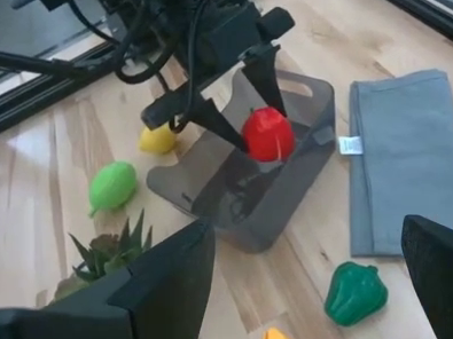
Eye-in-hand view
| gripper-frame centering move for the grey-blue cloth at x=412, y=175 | right 13.3 centimetres and down 9.1 centimetres |
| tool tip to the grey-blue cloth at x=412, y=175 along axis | 26.3 centimetres |
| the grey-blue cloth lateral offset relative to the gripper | right 13.3 centimetres |
